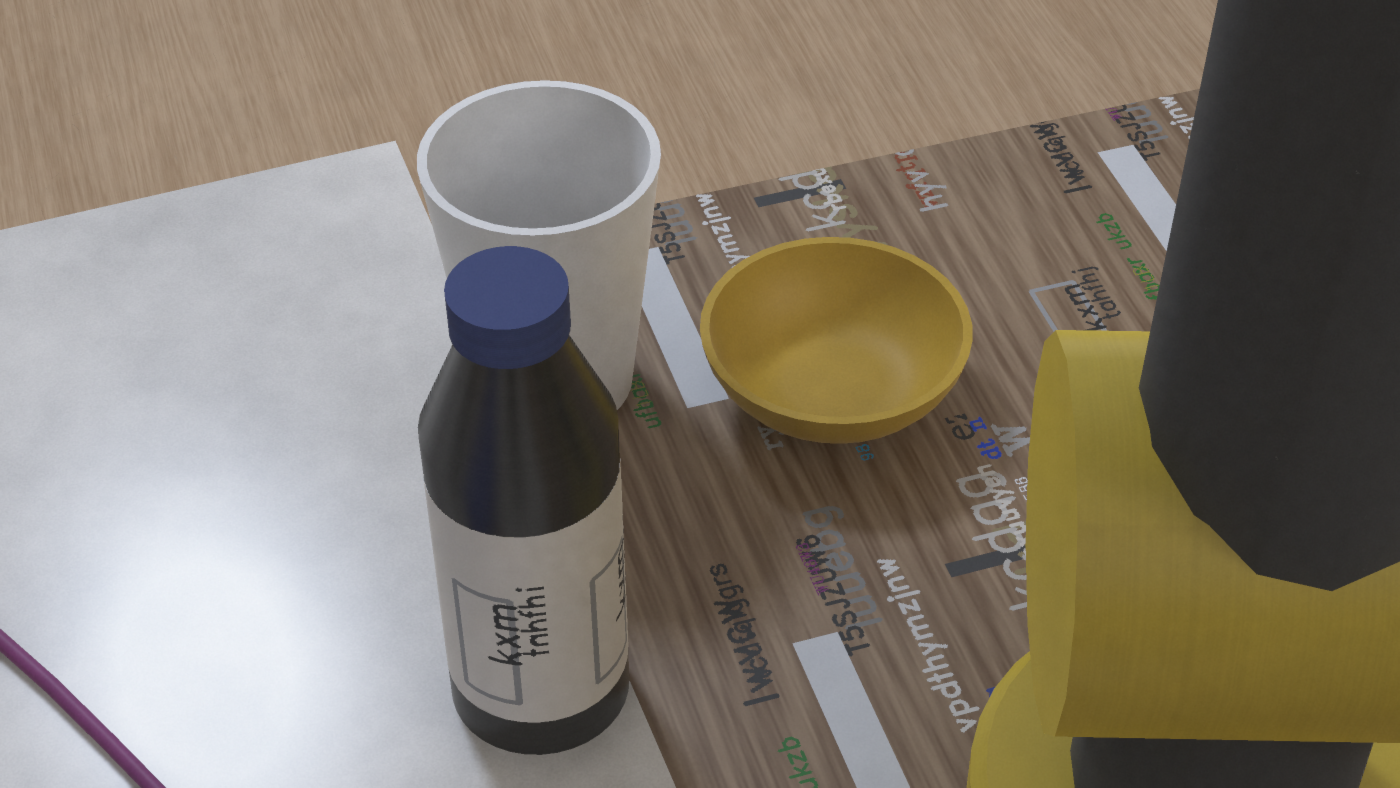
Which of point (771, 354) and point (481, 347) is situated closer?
point (481, 347)

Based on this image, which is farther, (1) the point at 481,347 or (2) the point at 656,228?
(2) the point at 656,228

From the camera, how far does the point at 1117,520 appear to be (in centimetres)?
49.5

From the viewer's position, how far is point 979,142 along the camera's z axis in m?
0.848

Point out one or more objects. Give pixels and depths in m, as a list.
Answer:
- cup [553,182]: 0.738 m
- bowl [835,338]: 0.769 m

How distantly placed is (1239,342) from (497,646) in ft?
0.799

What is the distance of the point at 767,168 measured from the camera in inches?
72.78

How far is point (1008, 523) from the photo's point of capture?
0.717 meters

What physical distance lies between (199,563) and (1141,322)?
1.040ft

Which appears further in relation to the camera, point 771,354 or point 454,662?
point 771,354

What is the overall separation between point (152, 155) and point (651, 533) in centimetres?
124.7

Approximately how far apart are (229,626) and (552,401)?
0.168m

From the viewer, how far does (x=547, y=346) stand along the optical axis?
56.1cm

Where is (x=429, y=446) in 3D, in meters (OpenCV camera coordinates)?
(-0.068, 0.013, 0.586)

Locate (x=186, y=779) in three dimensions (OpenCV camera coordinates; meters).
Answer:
(-0.142, 0.107, 0.648)

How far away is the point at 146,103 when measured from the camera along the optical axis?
6.273ft

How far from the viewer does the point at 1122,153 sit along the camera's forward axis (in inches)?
33.19

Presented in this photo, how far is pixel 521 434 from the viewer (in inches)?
22.50
